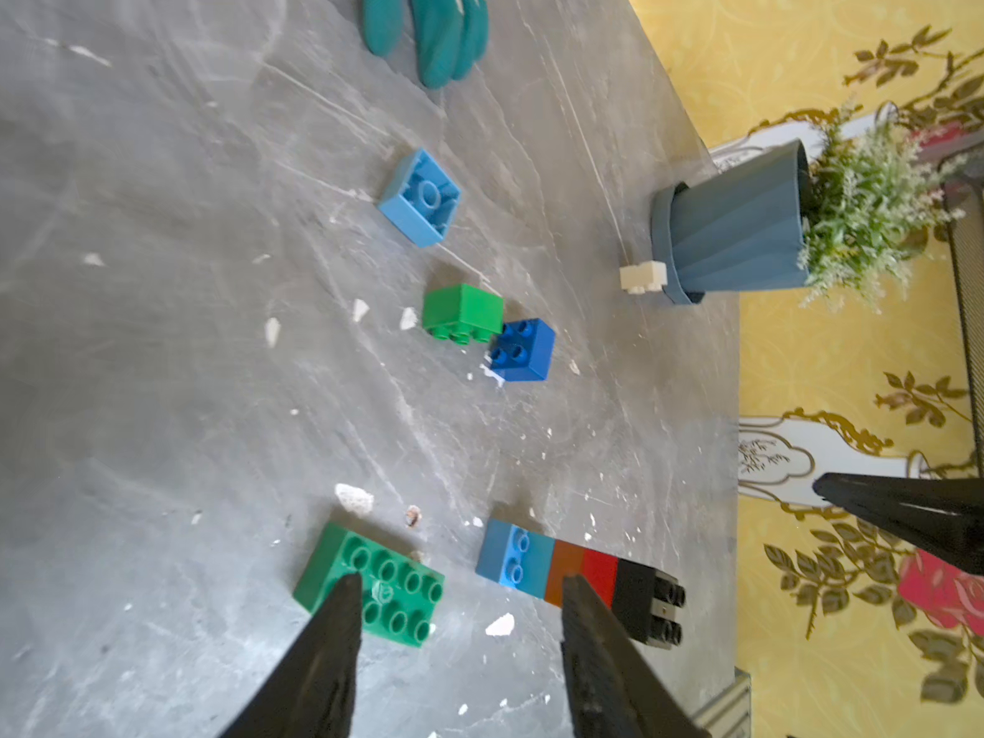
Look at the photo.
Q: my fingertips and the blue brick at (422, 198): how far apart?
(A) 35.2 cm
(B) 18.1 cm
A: B
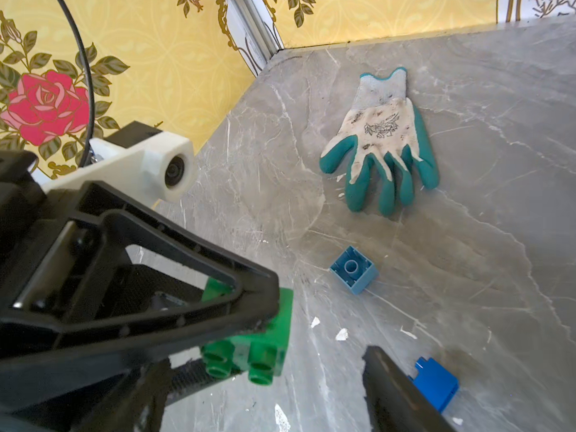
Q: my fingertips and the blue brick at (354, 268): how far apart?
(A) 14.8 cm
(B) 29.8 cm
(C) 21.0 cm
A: C
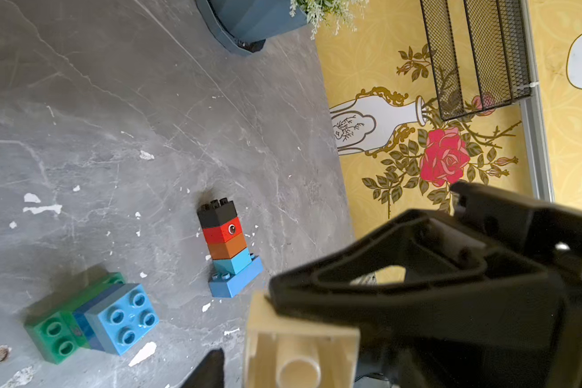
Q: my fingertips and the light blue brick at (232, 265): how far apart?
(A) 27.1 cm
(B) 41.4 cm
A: A
